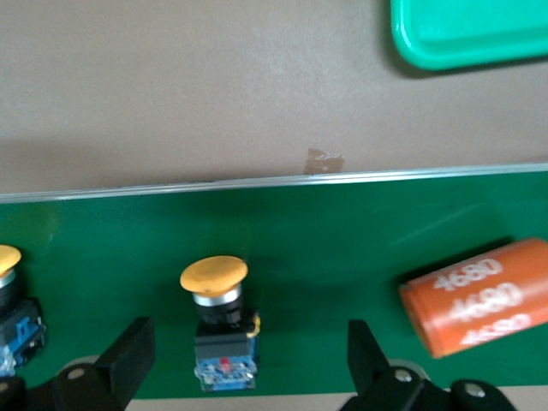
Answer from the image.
Tell me the along-axis distance from the gripper's tips to the yellow button at x=218, y=318. Report lengths in centimetres.
=> 2.8 cm.
Are the gripper and the yellow button at x=218, y=318 aligned to within 5 cm? Return a boolean.
=> True
